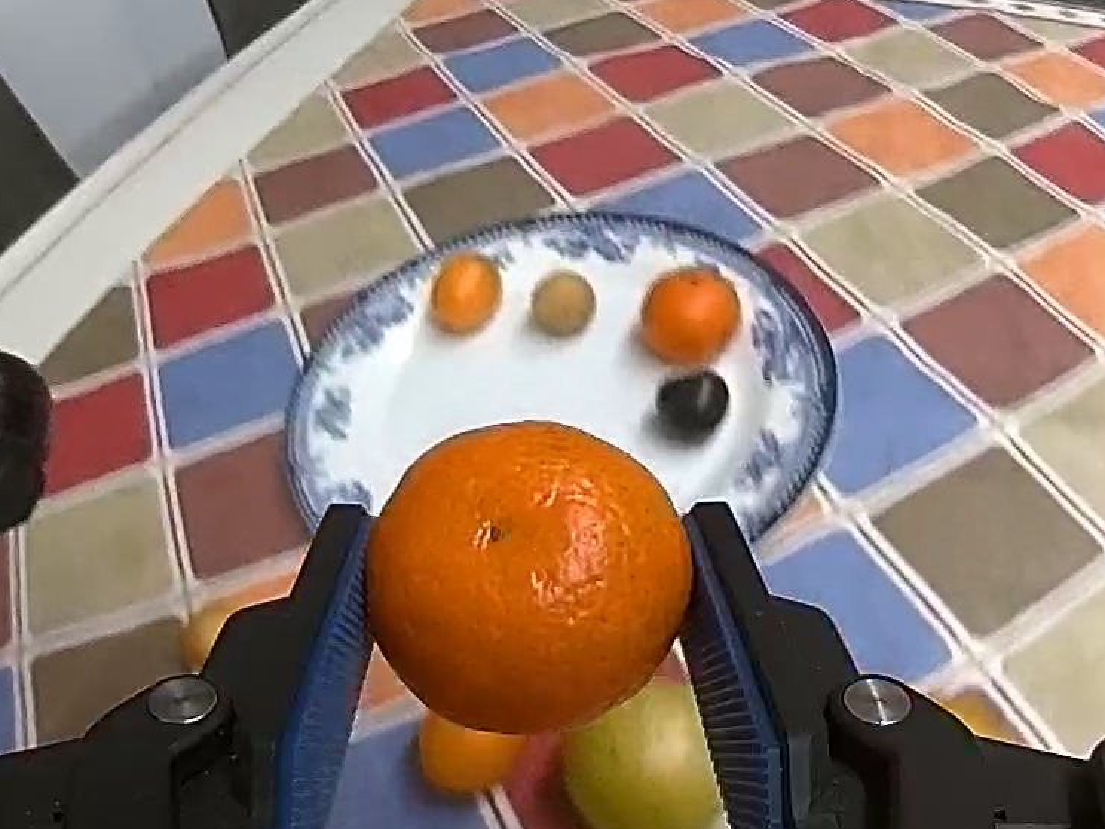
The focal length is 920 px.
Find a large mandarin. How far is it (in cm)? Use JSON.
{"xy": [529, 575], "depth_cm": 9.6}
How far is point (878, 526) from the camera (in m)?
0.298
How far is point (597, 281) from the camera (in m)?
0.416
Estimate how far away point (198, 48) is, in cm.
129.7
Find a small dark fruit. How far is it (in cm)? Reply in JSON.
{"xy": [692, 404], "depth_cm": 32.9}
